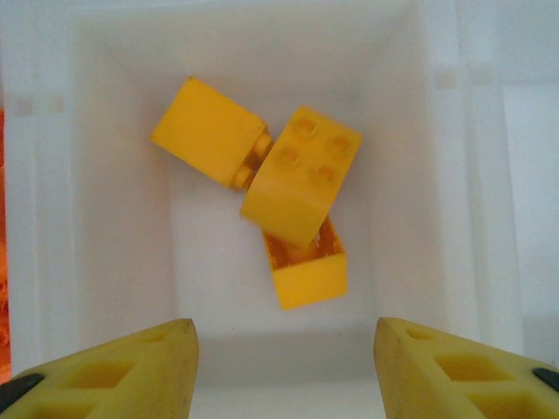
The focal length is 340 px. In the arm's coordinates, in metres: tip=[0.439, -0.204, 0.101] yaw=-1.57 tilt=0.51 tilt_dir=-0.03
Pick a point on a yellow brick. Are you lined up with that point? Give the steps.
Yellow brick: at (309, 274)
Spot straight below the gripper: (283, 298)
Offset right in the image ~ 0.011 m
Offset up in the image ~ 0.011 m
Image right, in the arm's axes = (cos(yaw), sin(yaw)) = (cos(-1.57), sin(-1.57)) = (0.001, -1.000)
Image up, in the arm's axes = (-sin(yaw), cos(yaw)) = (1.000, 0.001)
Move = offset right * image right + offset up * image up = 0.011 * (0.001, -1.000) + 0.011 * (1.000, 0.001) = (0.011, -0.011) m
Target = tip + move = (0.439, -0.204) + (0.011, -0.011) = (0.450, -0.215) m
Length of the move = sqrt(0.011**2 + (-0.011)**2) = 0.016 m
Lined up (within 0.02 m)? 0.016 < 0.02, so yes
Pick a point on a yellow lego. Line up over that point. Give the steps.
Yellow lego: at (204, 128)
Spot straight below the gripper: (283, 298)
Offset right in the image ~ -0.032 m
Offset up in the image ~ 0.071 m
Image right, in the arm's axes = (cos(yaw), sin(yaw)) = (cos(-1.57), sin(-1.57)) = (0.001, -1.000)
Image up, in the arm's axes = (-sin(yaw), cos(yaw)) = (1.000, 0.001)
Move = offset right * image right + offset up * image up = -0.032 * (0.001, -1.000) + 0.071 * (1.000, 0.001) = (0.071, 0.032) m
Target = tip + move = (0.439, -0.204) + (0.071, 0.032) = (0.510, -0.172) m
Length of the move = sqrt(0.071**2 + 0.032**2) = 0.078 m
Lined up already (within 0.02 m)? 0.078 >= 0.02, so no
